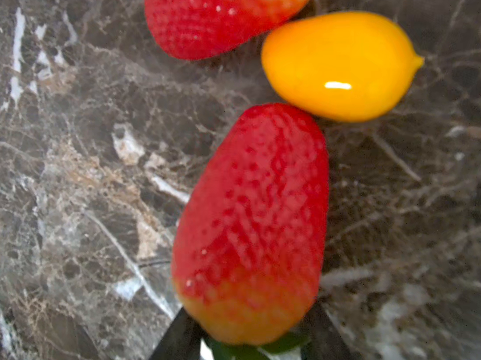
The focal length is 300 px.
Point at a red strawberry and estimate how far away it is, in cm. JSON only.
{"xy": [249, 238], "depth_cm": 6.9}
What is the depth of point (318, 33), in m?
0.072
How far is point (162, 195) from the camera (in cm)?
11.4
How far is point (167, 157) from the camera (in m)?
0.112
